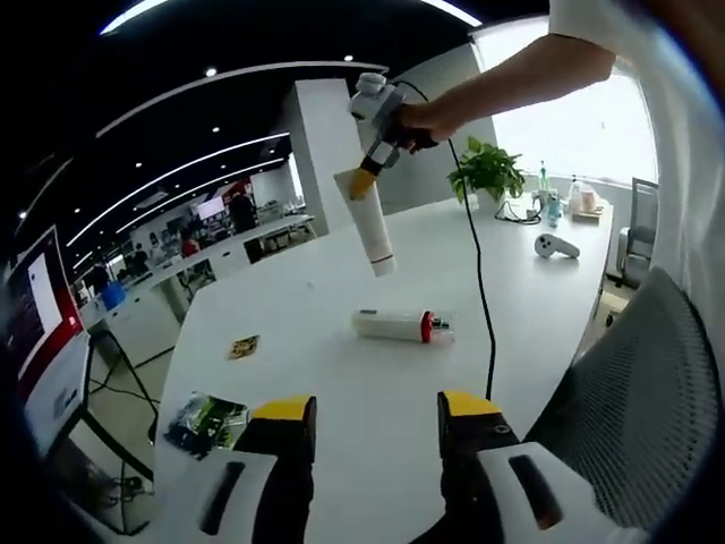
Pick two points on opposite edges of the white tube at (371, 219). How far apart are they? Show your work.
Real span ≈ 4.6 cm
Edges: (356, 226), (382, 215)
Span in the image = √((382 - 356)² + (226 - 215)²) = 28 px
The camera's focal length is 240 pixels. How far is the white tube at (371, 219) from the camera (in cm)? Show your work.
Depth = focal length × real span / span in the image = 240 × 4.6 / 28 = 39.4 cm
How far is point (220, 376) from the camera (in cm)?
34.5
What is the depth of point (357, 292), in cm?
54.9
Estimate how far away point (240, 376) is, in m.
0.34
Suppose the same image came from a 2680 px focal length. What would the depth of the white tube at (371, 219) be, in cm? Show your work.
Depth = focal length × real span / span in the image = 2680 × 4.6 / 28 = 440.3 cm
